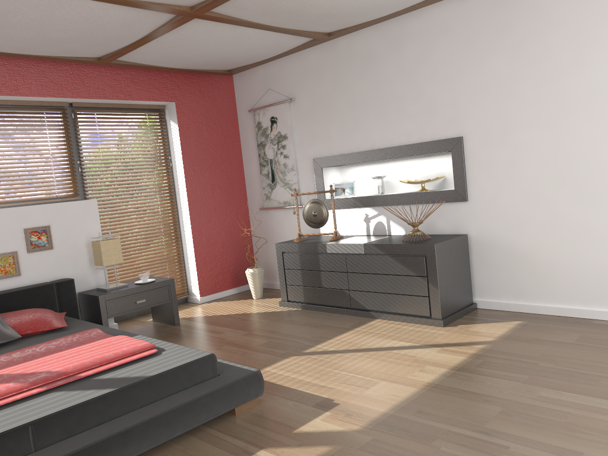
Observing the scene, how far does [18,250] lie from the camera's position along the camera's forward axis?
421cm

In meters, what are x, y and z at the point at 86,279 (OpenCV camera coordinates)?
(-1.90, 0.45, 4.60)

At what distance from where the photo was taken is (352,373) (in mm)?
3113

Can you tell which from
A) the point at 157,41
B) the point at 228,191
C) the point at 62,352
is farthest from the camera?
the point at 228,191

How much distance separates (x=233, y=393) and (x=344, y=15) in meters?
2.76

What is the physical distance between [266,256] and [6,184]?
2664 millimetres

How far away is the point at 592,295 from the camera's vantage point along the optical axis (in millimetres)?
3621

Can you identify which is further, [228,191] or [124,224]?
[228,191]

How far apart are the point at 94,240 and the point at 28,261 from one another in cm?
57

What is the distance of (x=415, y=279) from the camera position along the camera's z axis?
12.9 feet

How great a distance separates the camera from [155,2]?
332 cm

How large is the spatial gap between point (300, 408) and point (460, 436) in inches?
32.4

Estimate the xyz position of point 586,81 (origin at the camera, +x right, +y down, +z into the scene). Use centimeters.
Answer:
(186, -97, 347)

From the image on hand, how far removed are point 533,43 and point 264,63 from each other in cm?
257

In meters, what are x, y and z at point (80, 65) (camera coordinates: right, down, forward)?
(-1.99, -1.45, 4.69)

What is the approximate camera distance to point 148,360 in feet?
9.11

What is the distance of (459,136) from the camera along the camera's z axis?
414cm

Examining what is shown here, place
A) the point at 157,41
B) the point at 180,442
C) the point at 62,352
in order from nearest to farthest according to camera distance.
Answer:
the point at 180,442 → the point at 62,352 → the point at 157,41

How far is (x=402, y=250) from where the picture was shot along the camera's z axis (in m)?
3.98

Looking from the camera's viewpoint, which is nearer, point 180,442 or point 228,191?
point 180,442

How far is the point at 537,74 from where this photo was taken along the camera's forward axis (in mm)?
3674

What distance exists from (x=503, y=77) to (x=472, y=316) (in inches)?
70.3

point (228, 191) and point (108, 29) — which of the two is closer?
point (108, 29)
